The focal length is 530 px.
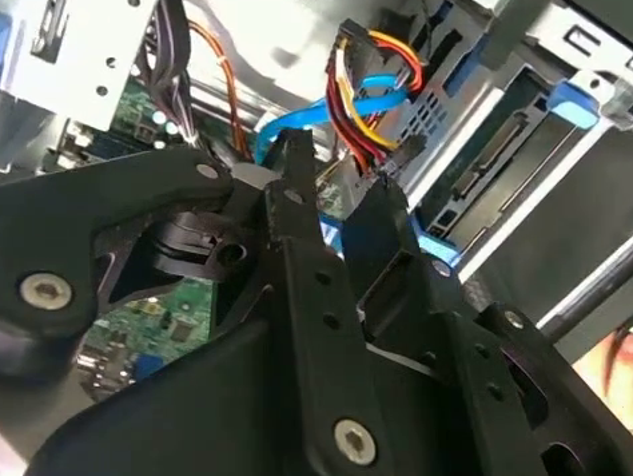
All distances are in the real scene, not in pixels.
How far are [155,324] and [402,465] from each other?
14.99 inches

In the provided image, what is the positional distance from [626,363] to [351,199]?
30.2cm

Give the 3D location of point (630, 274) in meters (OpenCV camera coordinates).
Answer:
(0.124, 0.014, 0.212)

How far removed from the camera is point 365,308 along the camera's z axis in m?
0.127

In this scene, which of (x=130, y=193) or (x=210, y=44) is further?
(x=210, y=44)

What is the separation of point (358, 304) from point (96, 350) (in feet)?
1.215

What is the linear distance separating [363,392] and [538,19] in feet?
0.424

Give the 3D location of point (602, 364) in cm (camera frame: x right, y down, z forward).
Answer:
(23.3, 10.3, 44.1)

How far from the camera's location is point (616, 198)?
0.768 ft

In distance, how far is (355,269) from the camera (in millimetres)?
135

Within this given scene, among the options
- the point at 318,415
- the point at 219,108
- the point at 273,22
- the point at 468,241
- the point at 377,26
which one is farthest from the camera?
the point at 219,108

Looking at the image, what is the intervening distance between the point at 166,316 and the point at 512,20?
34.4 cm

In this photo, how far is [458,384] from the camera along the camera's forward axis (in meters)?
0.085

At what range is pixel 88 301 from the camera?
68 mm

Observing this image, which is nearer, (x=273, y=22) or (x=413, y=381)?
(x=413, y=381)

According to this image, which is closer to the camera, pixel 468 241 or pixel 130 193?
pixel 130 193

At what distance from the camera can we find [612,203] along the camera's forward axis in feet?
0.771

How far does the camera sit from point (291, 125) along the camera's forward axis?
0.225 metres

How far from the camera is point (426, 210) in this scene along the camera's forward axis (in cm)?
21.4

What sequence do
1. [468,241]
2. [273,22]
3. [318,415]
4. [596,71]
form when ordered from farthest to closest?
[273,22] → [468,241] → [596,71] → [318,415]

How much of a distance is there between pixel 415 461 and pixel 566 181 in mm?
236

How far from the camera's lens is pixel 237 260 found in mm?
112

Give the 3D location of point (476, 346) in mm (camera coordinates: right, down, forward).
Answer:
(28, 19, 95)
